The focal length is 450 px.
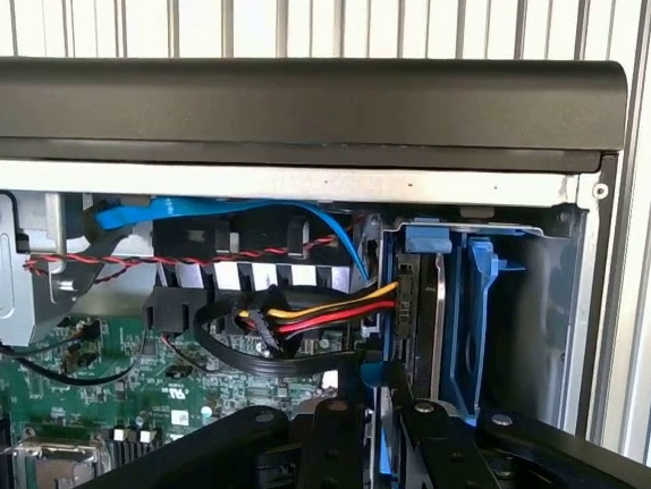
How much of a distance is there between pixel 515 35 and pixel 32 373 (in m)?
0.44

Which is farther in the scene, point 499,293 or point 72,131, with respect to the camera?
point 499,293

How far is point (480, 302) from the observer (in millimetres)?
193

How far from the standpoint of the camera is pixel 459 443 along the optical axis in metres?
0.09

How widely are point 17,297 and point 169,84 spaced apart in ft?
0.57

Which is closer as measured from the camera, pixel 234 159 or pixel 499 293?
pixel 234 159

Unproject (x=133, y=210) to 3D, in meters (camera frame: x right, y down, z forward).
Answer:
(-0.074, -0.013, 0.174)

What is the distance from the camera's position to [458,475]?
0.252ft

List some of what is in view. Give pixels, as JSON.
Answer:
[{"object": "disk", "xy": [386, 430]}]

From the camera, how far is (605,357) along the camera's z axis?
32.1 centimetres

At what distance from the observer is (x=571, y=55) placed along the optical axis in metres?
0.30

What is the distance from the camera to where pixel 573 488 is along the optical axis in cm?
8.4

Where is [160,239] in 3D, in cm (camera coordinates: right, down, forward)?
(-8.6, -0.2, 23.5)

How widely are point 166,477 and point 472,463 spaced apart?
56 mm

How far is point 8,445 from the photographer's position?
0.35 m

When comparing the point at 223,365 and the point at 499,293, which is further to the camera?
the point at 223,365

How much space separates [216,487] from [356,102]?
11.7 centimetres

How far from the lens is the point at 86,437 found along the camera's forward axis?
0.35 meters
